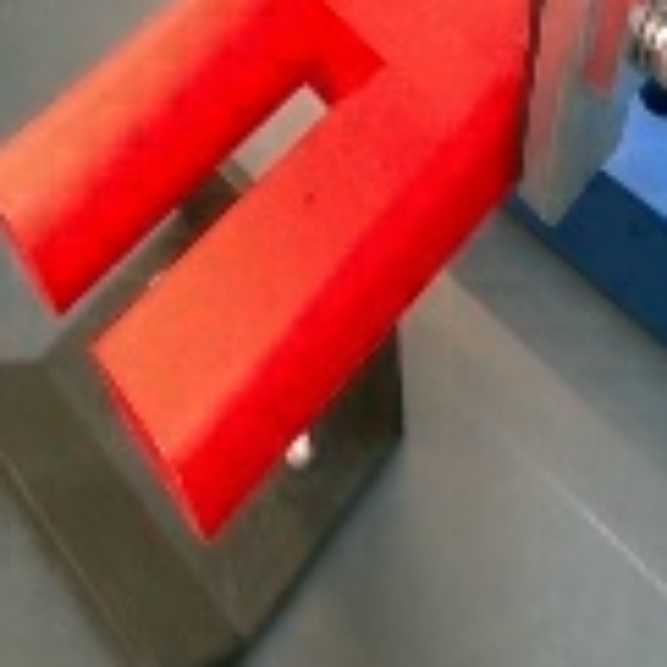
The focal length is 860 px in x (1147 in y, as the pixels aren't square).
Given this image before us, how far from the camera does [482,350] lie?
1.067ft

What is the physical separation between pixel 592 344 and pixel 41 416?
200 millimetres

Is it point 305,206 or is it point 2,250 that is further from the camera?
point 2,250

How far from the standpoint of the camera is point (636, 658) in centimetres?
27.5

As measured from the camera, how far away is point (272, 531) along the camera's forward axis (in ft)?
0.980

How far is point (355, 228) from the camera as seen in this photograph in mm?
118

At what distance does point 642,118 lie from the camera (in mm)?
298

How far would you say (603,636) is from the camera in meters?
0.279

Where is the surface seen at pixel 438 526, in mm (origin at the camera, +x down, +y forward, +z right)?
(49, 300, 36)

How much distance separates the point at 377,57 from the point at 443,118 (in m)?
0.014

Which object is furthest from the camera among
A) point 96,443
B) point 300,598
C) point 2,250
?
point 2,250

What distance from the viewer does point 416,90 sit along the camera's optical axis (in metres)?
0.126

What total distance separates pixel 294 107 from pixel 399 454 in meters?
0.137

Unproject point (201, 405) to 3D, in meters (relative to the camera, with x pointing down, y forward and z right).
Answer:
(0.006, 0.110, -0.016)

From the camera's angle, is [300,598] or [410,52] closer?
[410,52]

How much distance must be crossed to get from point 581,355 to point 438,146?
0.214m

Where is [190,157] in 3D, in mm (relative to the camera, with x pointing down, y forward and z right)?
(-21, 137, -23)

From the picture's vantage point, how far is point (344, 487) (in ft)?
0.990

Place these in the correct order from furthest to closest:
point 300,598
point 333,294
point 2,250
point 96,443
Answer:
point 2,250 → point 96,443 → point 300,598 → point 333,294

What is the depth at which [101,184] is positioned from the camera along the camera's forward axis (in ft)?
0.432

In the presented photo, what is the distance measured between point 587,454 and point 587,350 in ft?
0.106

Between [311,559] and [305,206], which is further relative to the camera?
[311,559]

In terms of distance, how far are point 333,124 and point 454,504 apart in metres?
0.194
